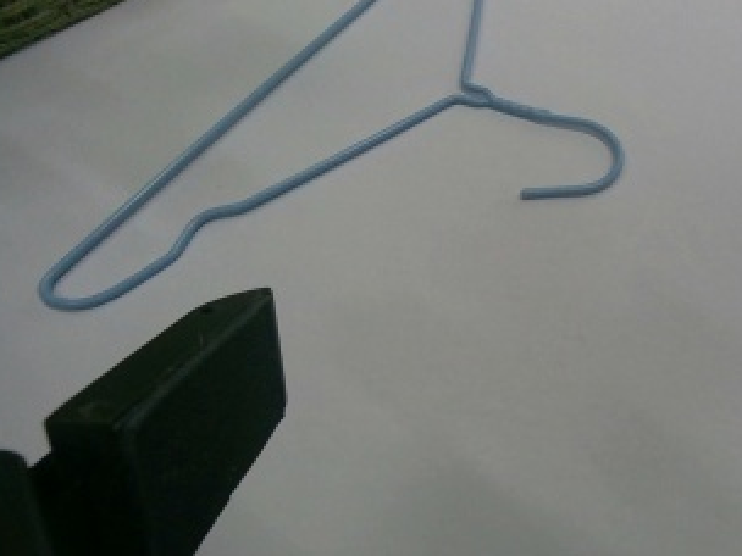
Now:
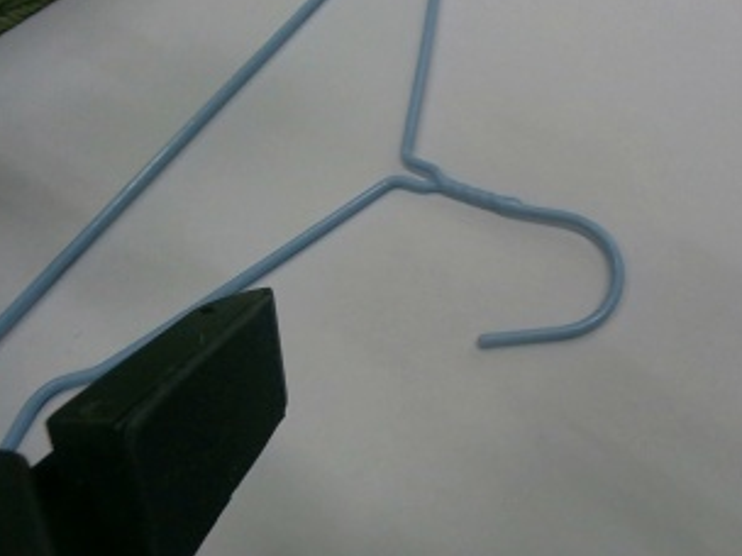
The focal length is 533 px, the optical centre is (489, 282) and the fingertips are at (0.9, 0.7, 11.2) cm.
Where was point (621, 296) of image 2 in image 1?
[622, 170]
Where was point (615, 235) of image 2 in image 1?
[617, 135]
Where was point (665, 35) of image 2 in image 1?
[654, 19]
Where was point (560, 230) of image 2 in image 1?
[577, 132]
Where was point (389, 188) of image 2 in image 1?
[451, 103]
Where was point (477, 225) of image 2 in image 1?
[517, 127]
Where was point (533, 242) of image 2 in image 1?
[558, 138]
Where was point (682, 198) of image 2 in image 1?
[665, 116]
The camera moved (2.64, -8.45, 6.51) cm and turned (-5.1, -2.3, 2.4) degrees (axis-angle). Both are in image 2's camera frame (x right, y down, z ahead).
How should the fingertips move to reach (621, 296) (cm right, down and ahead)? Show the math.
Same point in image 1: (622, 170)
Lens distortion: small
With the camera's turn undone = (622, 170) rotated by (5.1, 2.3, -2.4) degrees = (642, 112)
Disparity in y = 112 - 296 = -184 px
Pixels from centre = 112 - 282 = -170 px
Depth = (focal length * move down - pixels from centre * move ahead) / disparity = (533 * (-8.45) - (-170) * 6.51) / (-184) = (-4503.85 - (-1106.7)) / (-184) = -3397.15 / (-184) = 18.5 cm
Right of the camera = (x - centre x) * depth / focal length = (621 - 489) * 18.5 / 533 = 4.6 cm
Down from the camera = (y - centre y) * depth / focal length = (296 - 282) * 18.5 / 533 = 0.5 cm
Offset = (right, down, depth) - fingertips = (4.6, 0.5, 18.5) - (0.9, 0.7, 11.2) = (3.7, -0.2, 7.3) cm
Would closing now pinch that exact spot? no
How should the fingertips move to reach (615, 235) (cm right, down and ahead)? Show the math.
Same point in image 1: (617, 135)
Lens distortion: small
With the camera's turn undone = (617, 135) rotated by (5.1, 2.3, -2.4) degrees = (637, 75)
Disparity in y = 75 - 235 = -160 px
Pixels from centre = 75 - 282 = -207 px
Depth = (focal length * move down - pixels from centre * move ahead) / disparity = (533 * (-8.45) - (-207) * 6.51) / (-160) = (-4503.85 - (-1347.57)) / (-160) = -3156.28 / (-160) = 19.7 cm
Right of the camera = (x - centre x) * depth / focal length = (615 - 489) * 19.7 / 533 = 4.7 cm
Down from the camera = (y - centre y) * depth / focal length = (235 - 282) * 19.7 / 533 = -1.7 cm
Offset = (right, down, depth) - fingertips = (4.7, -1.7, 19.7) - (0.9, 0.7, 11.2) = (3.8, -2.4, 8.5) cm
Would closing now pinch that exact spot? no
